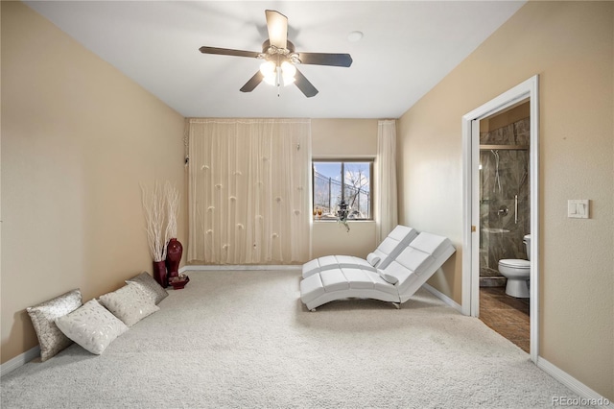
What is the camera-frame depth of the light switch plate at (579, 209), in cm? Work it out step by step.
Opposite edges: (567, 209), (589, 209)
True span across the line of sight ≈ 13.2 cm
Span in pixels = 589 − 567 = 22 px
Focal length ≈ 270 px
Distance from the camera = focal length × true span ÷ span in pixels = 270 × 13.2 ÷ 22 = 162.0 cm
